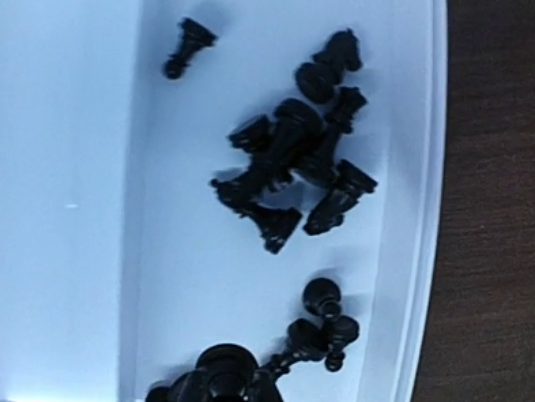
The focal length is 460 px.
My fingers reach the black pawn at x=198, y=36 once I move 1 centimetre to the left, 6 centimetres up and 11 centimetres forward.
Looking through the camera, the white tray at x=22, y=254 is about 18 centimetres away.
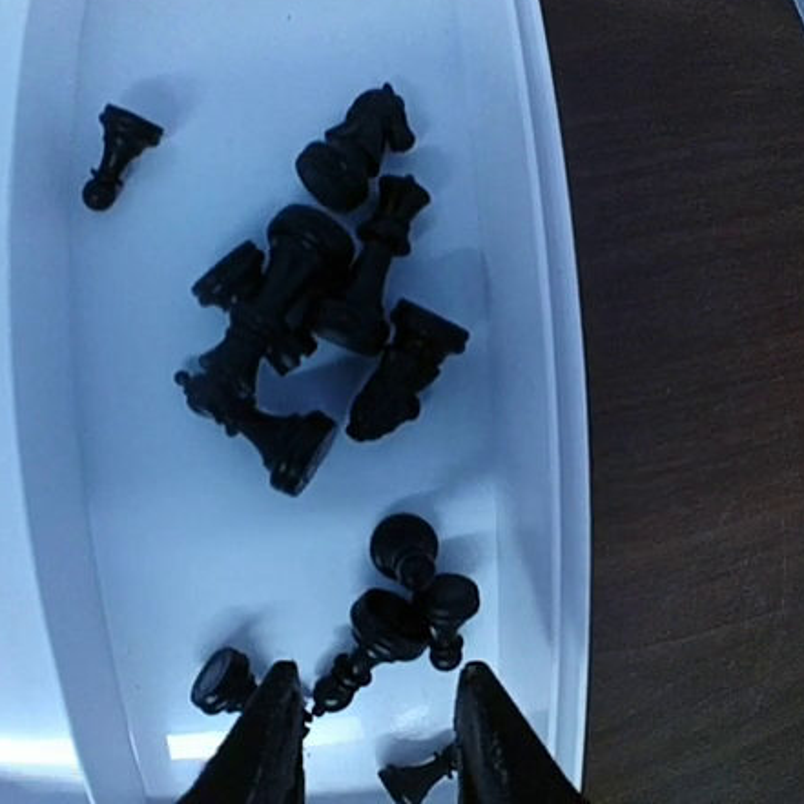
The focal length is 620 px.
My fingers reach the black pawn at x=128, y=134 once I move 6 centimetres to the left, 8 centimetres up and 7 centimetres forward.
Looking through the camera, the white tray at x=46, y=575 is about 11 centimetres away.
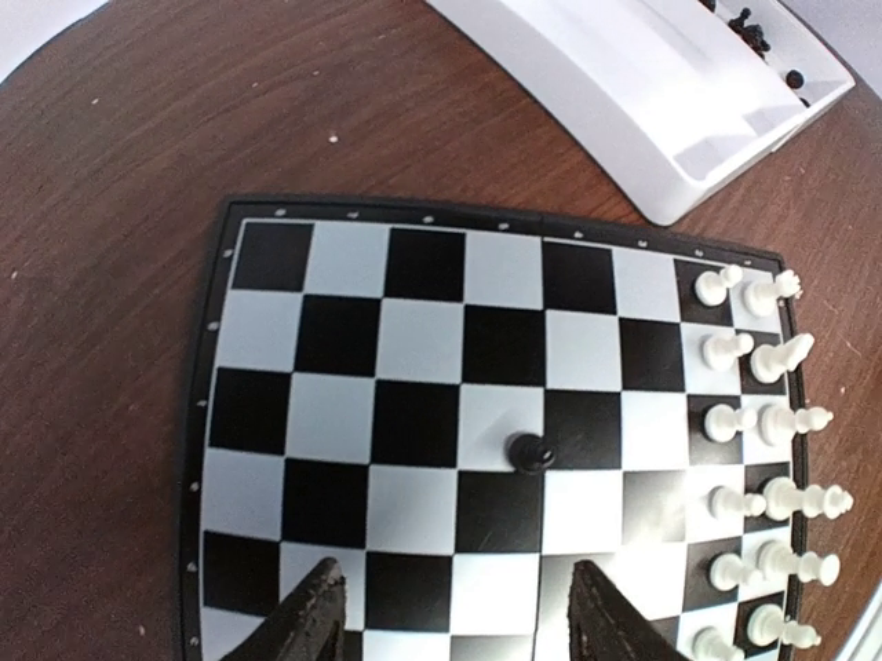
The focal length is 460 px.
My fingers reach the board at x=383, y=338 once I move 3 centimetres to the left, 2 centimetres up and 10 centimetres forward.
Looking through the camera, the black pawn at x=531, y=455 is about 16 centimetres away.
